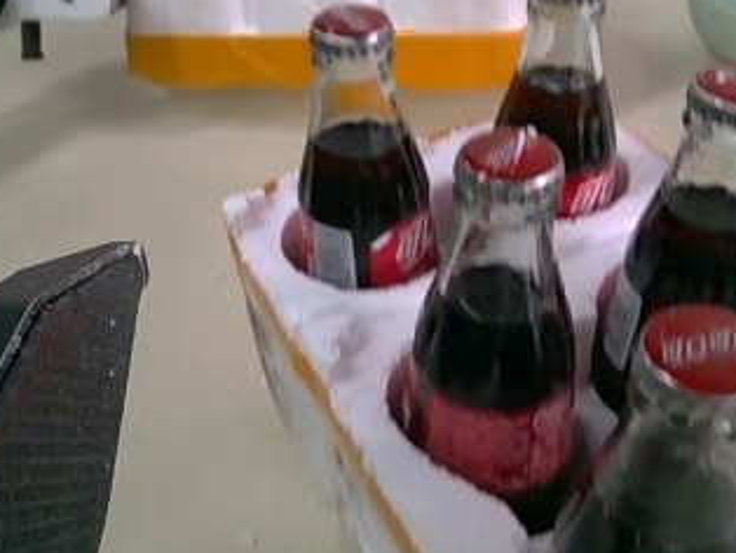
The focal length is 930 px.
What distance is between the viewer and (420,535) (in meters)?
0.248

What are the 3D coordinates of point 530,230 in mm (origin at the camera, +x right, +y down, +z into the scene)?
(41, -12, 237)

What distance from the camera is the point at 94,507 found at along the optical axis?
84 millimetres

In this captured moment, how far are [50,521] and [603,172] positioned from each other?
30.7 centimetres

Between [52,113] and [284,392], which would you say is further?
[52,113]

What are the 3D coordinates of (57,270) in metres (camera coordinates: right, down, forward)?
(-0.029, -0.001, 0.086)

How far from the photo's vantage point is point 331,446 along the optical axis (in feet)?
0.999

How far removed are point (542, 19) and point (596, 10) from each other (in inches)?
0.74

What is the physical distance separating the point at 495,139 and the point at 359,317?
95 mm

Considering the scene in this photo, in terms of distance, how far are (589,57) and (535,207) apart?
0.124m

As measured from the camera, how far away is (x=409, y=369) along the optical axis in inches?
11.23

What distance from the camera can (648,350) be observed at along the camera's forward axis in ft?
0.600

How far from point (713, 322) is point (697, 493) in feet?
0.113

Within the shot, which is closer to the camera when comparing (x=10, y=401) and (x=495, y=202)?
(x=10, y=401)

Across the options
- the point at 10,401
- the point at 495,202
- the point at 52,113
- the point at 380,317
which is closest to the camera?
the point at 10,401

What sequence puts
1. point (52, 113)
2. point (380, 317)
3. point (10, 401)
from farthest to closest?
point (52, 113)
point (380, 317)
point (10, 401)

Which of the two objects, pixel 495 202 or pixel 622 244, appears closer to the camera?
pixel 495 202

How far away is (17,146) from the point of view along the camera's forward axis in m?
0.567

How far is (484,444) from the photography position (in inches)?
10.39

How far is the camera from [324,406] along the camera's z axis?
0.294m

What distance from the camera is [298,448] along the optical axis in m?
0.375

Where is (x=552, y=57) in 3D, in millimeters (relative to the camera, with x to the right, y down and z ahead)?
(66, -79, 331)

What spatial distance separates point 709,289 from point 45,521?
24.4 centimetres
